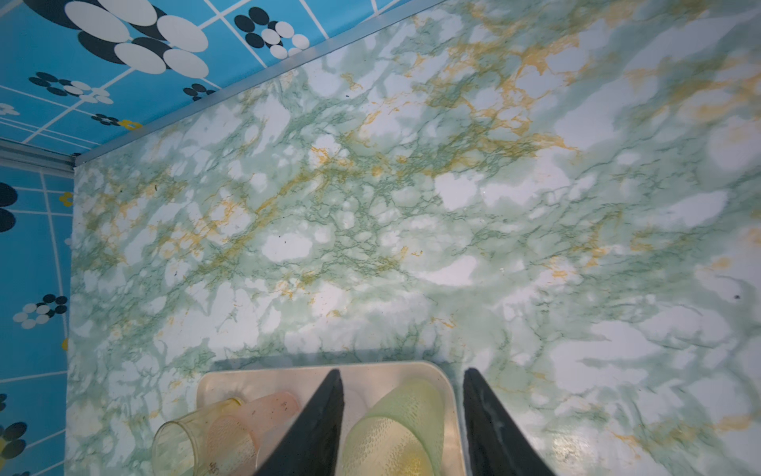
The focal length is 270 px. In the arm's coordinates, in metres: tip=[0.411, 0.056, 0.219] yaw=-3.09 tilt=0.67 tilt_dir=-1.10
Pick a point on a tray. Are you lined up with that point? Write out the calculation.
Tray: pixel (371, 380)
Spot straight below the gripper: (458, 305)
Error right in the picture ≈ -0.102 m
Error up in the picture ≈ -0.084 m
Picture right, in the arm's axes = (cos(yaw), sin(yaw)) = (cos(-3.09), sin(-3.09)) = (-0.999, -0.052)
Picture up, in the arm's axes = (-sin(yaw), cos(yaw)) = (0.052, -0.999)
Move = error right × picture right + error up × picture up = -0.102 × (-0.999, -0.052) + (-0.084) × (0.052, -0.999) = (0.098, 0.089) m
New position = tip + move = (0.411, 0.056) + (0.098, 0.089) = (0.509, 0.145) m
Length of the move = √(0.098² + 0.089²) = 0.132 m
Lined up (within 0.02 m)? 0.132 ≥ 0.02, so no
